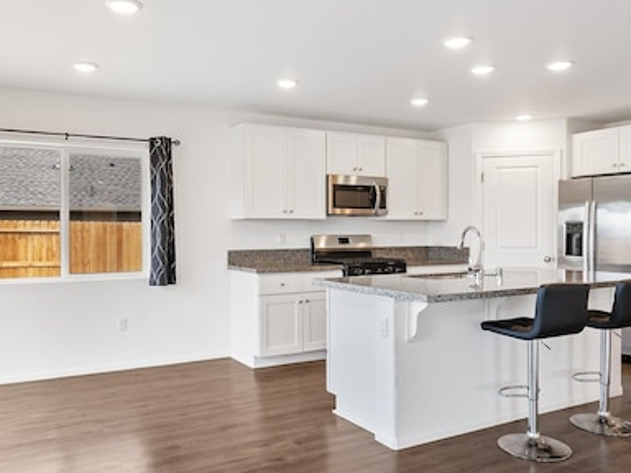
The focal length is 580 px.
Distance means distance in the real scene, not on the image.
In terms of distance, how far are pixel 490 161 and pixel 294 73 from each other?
2.91 m

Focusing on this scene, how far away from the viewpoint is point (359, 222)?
6.41 meters

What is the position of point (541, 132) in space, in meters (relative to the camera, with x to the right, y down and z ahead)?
(2.32, -1.08, 6.22)

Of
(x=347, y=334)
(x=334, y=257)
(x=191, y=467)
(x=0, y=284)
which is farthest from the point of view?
(x=334, y=257)

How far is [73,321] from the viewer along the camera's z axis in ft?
15.8

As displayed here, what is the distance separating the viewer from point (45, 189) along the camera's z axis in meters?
4.74

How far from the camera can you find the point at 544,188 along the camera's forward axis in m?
6.18

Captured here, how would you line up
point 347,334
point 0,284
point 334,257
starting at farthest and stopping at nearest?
1. point 334,257
2. point 0,284
3. point 347,334

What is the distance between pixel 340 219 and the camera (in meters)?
6.29

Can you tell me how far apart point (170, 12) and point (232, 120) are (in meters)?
2.55

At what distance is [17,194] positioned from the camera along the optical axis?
463 cm

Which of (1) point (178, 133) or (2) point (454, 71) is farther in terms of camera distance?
(1) point (178, 133)

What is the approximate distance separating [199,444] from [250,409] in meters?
0.69

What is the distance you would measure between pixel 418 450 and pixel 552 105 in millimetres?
3670

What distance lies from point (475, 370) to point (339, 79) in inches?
91.8

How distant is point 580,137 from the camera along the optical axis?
237 inches

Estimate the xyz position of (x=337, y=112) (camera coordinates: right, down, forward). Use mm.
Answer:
(206, -1210, 5735)

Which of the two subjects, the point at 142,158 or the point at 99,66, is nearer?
the point at 99,66

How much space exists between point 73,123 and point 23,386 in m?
2.19

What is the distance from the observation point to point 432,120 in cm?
625

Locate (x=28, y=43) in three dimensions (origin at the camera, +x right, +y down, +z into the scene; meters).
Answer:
(-1.75, -1.18, 3.46)

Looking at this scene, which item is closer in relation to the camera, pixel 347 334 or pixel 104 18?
pixel 104 18

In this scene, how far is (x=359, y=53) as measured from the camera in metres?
3.84
